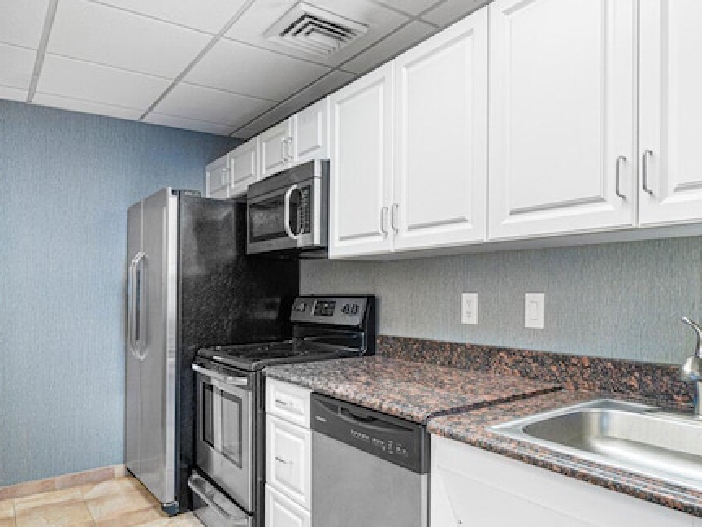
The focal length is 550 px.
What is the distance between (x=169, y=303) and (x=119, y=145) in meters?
1.29

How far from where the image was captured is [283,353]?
8.56 ft

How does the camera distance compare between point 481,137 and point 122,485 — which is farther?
point 122,485

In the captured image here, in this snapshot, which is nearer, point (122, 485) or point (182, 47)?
point (182, 47)

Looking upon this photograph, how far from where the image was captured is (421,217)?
6.27ft

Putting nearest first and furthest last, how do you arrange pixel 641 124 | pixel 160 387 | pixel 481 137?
pixel 641 124 → pixel 481 137 → pixel 160 387

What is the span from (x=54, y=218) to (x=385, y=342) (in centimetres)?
217

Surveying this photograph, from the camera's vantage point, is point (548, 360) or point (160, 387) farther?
point (160, 387)

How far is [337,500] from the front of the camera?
175 centimetres

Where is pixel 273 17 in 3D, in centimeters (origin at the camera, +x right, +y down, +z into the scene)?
(-30, -96, 221)

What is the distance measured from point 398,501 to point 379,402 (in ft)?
0.92

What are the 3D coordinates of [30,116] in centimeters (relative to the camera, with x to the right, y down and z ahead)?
(-186, -85, 330)

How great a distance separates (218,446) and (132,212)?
162 centimetres

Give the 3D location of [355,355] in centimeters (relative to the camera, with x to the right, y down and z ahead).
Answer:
(2, 45, 265)

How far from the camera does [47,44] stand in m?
2.51

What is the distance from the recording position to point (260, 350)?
275cm

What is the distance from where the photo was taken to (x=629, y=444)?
146 cm

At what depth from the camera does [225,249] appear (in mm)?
3001

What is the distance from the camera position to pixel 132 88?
301 centimetres

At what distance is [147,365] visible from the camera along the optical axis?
308 cm

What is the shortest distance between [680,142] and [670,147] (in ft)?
0.07

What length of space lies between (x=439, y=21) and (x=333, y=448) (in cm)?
172

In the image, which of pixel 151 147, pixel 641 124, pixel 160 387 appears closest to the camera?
pixel 641 124
